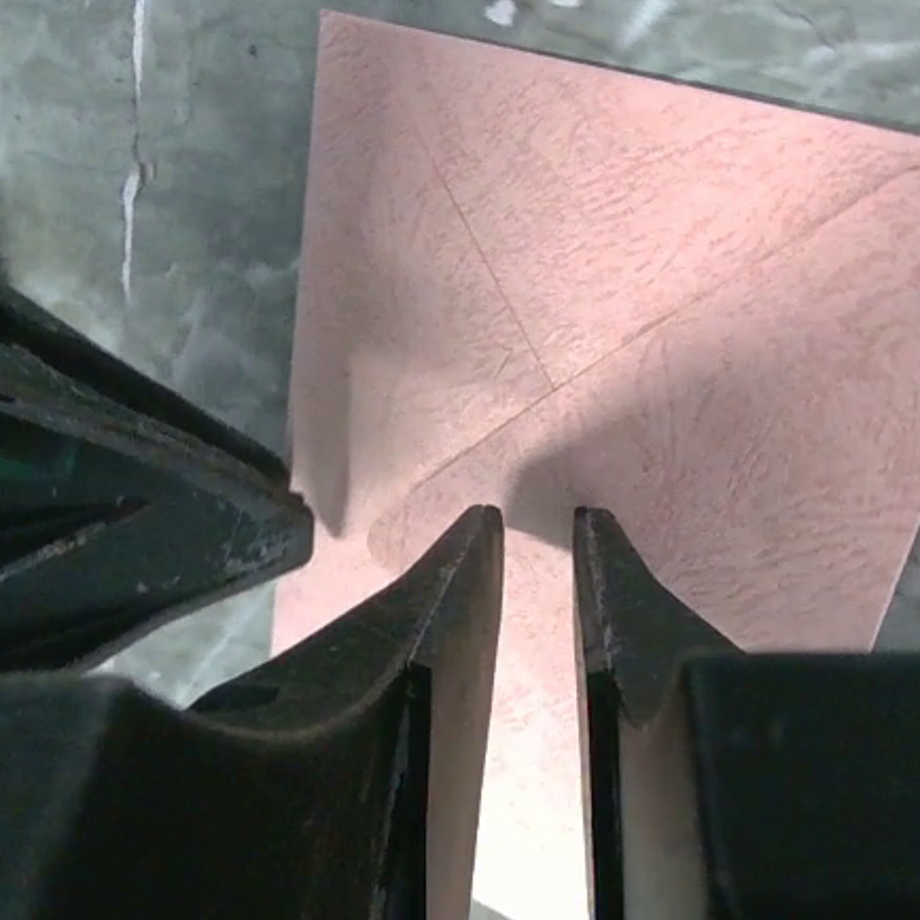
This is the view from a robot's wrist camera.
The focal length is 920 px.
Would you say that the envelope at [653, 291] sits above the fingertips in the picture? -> yes
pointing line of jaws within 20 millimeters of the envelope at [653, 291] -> no
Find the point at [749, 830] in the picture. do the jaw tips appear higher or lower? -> higher
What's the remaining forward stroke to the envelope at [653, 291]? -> about 20 millimeters
